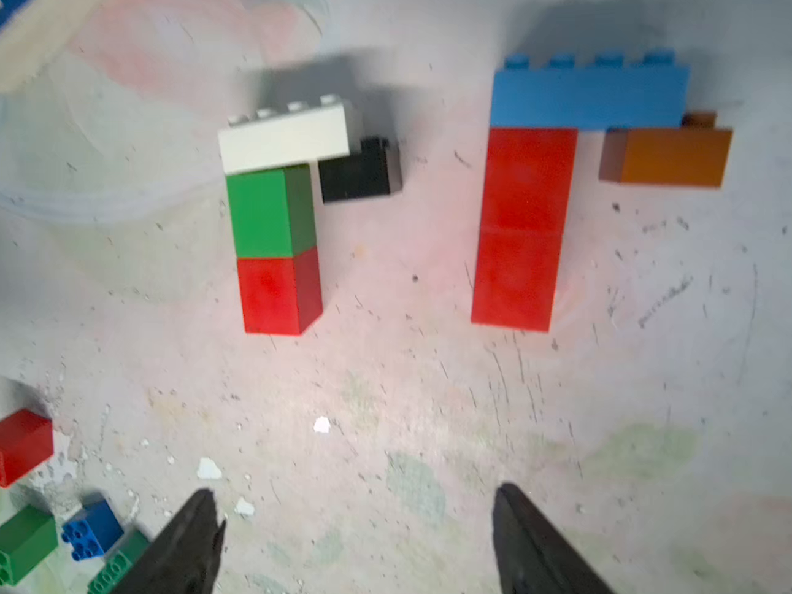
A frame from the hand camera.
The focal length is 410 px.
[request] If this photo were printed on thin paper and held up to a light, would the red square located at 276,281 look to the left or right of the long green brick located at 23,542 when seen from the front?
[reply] Right
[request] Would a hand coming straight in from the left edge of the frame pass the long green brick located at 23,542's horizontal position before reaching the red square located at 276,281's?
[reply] Yes
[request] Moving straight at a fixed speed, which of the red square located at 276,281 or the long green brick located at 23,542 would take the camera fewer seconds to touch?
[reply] The red square
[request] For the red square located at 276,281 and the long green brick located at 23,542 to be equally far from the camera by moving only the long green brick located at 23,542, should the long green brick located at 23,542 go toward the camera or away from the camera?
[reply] Toward the camera
